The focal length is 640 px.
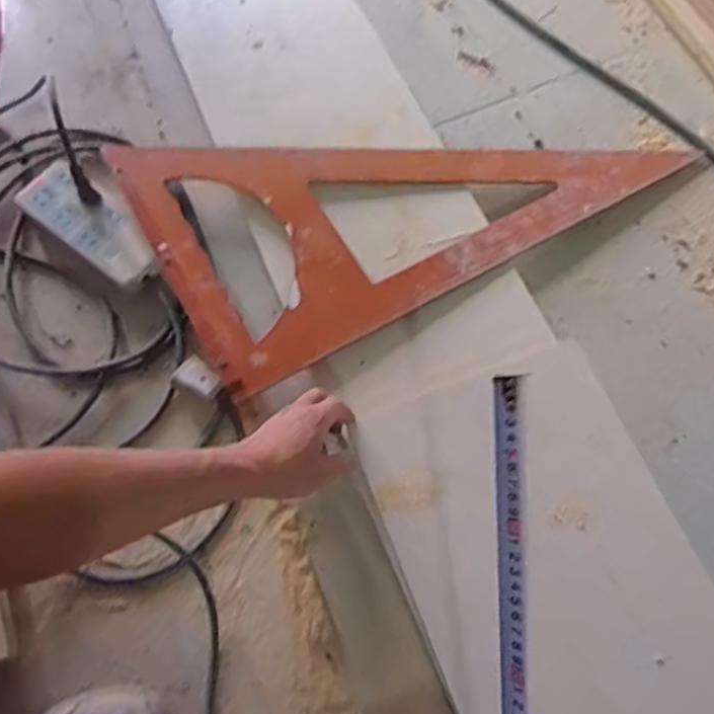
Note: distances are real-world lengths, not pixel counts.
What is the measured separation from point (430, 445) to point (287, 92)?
484mm

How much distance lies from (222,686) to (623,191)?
67.3 cm

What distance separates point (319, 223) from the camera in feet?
2.381

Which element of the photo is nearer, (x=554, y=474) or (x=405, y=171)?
(x=554, y=474)

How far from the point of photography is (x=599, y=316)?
0.708 metres

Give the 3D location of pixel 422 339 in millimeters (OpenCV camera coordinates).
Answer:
(70, -18, 679)

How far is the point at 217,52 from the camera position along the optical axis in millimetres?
848

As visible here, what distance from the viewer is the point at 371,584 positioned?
0.606 meters

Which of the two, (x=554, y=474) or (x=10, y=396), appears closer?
(x=554, y=474)

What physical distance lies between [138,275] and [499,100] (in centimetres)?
49.8

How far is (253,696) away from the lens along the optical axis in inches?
22.89

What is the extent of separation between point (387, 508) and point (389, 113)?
0.477 metres

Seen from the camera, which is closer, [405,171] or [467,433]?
[467,433]

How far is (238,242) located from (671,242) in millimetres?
502

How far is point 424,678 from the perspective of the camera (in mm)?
575

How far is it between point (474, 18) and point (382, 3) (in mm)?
130

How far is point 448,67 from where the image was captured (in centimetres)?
84.2

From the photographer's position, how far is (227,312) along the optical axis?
0.677 m

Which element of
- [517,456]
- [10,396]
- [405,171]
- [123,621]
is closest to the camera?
[517,456]

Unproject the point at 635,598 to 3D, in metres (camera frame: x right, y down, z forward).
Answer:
(0.243, 0.210, 0.562)

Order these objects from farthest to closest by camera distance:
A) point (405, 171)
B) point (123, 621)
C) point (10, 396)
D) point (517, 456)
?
point (405, 171), point (10, 396), point (123, 621), point (517, 456)

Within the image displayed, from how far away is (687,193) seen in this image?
75.8 cm

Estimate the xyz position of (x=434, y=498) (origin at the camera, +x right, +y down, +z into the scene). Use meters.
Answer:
(0.073, 0.132, 0.602)
